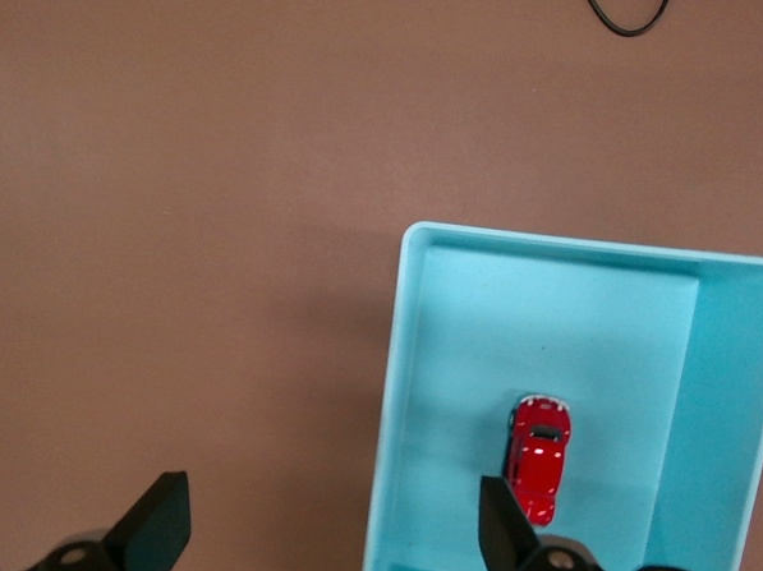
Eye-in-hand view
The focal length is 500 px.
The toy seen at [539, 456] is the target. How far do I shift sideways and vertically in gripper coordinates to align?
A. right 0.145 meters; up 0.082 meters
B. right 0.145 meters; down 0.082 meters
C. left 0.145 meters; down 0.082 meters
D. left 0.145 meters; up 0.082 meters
B. right 0.145 meters; down 0.082 meters
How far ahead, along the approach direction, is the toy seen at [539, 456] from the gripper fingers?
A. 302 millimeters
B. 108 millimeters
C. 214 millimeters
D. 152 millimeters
C. 214 millimeters
